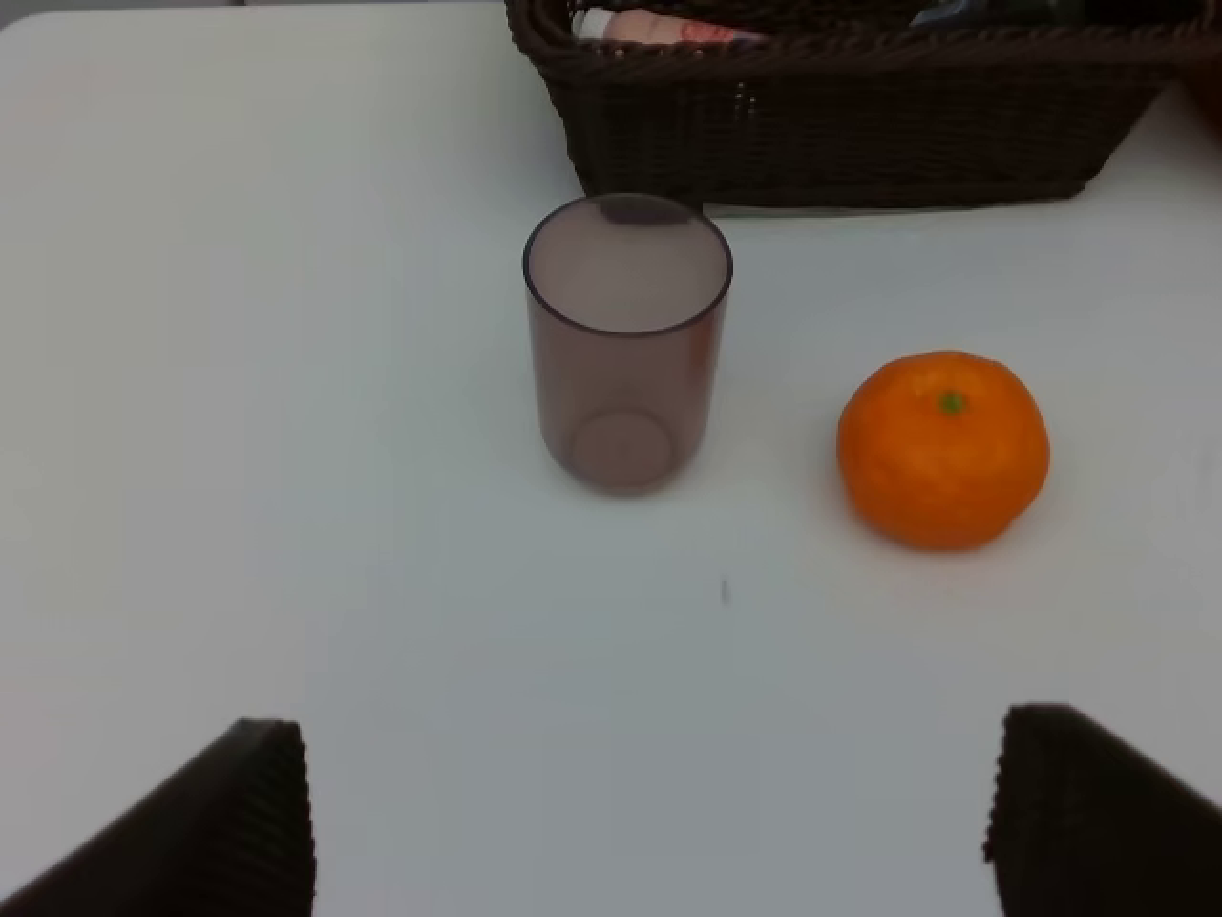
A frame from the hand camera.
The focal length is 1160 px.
Based on the photo, the length of the purplish cup is estimated at 111 millimetres.
The camera's distance to the purplish cup comes out to 369 millimetres.
Depth-wise, of the dark brown basket and the tangerine, the nearer is the tangerine.
The distance from the dark brown basket at (860, 134) to the tangerine at (946, 449) is 164 millimetres.
For the purplish cup, the width is 64 millimetres.
